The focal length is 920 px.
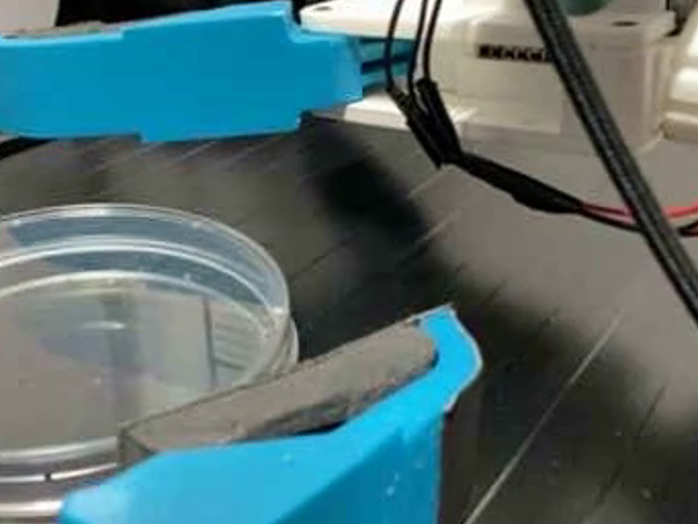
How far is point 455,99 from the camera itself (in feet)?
0.704

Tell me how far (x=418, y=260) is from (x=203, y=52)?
7.5cm

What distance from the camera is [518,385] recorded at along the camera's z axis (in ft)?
0.635

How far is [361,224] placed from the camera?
0.840ft

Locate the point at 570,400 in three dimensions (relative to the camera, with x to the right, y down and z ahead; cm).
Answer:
(4.5, 2.8, 19.0)

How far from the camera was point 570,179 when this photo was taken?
28.9cm

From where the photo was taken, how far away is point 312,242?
0.245m

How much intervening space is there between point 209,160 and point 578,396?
0.147 meters

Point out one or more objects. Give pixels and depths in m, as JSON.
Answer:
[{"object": "bench", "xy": [598, 381], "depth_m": 0.196}]

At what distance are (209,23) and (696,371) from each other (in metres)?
0.133

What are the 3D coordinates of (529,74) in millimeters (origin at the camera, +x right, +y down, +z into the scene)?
(39, -41, 202)

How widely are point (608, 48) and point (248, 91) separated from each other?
0.084m

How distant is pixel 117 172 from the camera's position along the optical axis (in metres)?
0.280

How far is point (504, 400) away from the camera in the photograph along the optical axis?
0.189m

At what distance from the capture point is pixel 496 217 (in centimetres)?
26.2
